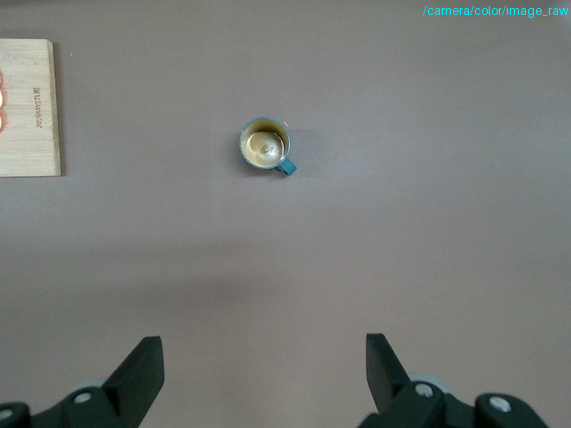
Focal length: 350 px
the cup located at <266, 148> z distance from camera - 26 in.
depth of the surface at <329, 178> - 26 in.
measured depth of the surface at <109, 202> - 25 in.
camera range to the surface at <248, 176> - 26 in.
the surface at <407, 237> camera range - 27 in.
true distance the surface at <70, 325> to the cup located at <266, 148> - 20 in.
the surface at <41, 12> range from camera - 24 in.
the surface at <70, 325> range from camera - 26 in.
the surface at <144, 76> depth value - 25 in.
